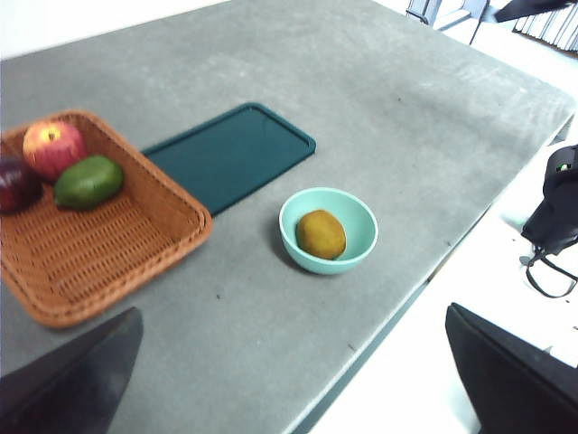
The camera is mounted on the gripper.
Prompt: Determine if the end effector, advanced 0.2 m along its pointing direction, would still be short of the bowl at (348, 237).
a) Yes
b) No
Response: a) Yes

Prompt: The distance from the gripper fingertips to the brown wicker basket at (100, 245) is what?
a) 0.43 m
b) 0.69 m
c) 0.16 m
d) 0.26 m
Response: a) 0.43 m

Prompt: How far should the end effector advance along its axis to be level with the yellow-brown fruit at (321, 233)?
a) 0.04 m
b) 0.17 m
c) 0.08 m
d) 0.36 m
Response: d) 0.36 m

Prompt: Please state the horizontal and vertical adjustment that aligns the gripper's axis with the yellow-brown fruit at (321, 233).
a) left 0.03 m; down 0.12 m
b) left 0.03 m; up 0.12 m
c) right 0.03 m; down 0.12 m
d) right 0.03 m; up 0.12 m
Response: c) right 0.03 m; down 0.12 m

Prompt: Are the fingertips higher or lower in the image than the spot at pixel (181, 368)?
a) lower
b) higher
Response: b) higher

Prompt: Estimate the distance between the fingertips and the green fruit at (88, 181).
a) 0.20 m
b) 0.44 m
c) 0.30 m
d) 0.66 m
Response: b) 0.44 m

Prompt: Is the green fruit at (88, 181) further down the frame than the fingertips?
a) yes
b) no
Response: b) no

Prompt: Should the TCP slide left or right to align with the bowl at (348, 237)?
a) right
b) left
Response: a) right

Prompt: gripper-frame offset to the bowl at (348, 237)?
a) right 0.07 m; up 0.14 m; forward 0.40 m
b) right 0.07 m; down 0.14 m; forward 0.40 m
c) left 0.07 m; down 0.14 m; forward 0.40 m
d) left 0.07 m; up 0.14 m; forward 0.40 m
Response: b) right 0.07 m; down 0.14 m; forward 0.40 m

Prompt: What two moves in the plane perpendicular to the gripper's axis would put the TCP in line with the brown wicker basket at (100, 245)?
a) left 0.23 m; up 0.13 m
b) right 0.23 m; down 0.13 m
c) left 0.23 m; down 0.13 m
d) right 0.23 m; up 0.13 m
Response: c) left 0.23 m; down 0.13 m

